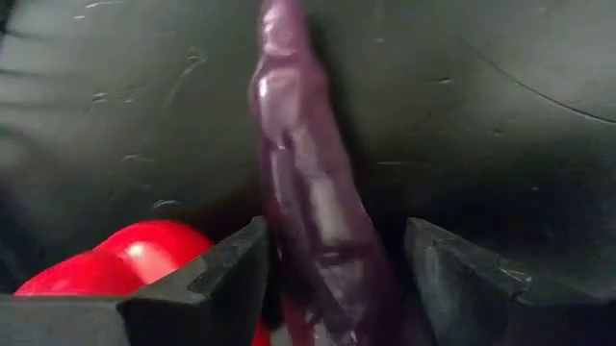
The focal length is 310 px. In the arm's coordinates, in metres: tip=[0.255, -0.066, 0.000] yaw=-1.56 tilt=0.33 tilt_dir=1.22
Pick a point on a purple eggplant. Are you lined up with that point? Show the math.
Purple eggplant: pixel (313, 192)
Going straight down, the gripper lands at: (339, 230)
Offset right in the picture ≈ -0.005 m
Offset up in the picture ≈ 0.018 m
Picture right, in the arm's axes = (cos(yaw), sin(yaw)) = (cos(-1.56), sin(-1.56)) = (0.011, -1.000)
Picture up, in the arm's axes = (-sin(yaw), cos(yaw)) = (1.000, 0.011)
Move = offset right × picture right + offset up × picture up = -0.005 × (0.011, -1.000) + 0.018 × (1.000, 0.011) = (0.018, 0.005) m
New position = tip + move = (0.255, -0.066) + (0.018, 0.005) = (0.273, -0.061) m
Distance to move = √(0.018² + 0.005²) = 0.019 m
Lined up (within 0.02 m)? 0.019 < 0.02, so yes
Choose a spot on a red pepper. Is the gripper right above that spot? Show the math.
Red pepper: pixel (125, 255)
Going straight down, the gripper lands at: (339, 230)
Offset right in the picture ≈ -0.064 m
Offset up in the picture ≈ -0.003 m
Picture right, in the arm's axes = (cos(yaw), sin(yaw)) = (cos(-1.56), sin(-1.56)) = (0.011, -1.000)
Picture up, in the arm's axes = (-sin(yaw), cos(yaw)) = (1.000, 0.011)
Move = offset right × picture right + offset up × picture up = -0.064 × (0.011, -1.000) + (-0.003) × (1.000, 0.011) = (-0.004, 0.064) m
New position = tip + move = (0.255, -0.066) + (-0.004, 0.064) = (0.251, -0.002) m
Distance to move = √((-0.004)² + 0.064²) = 0.064 m
Lined up (within 0.02 m)? 0.064 ≥ 0.02, so no
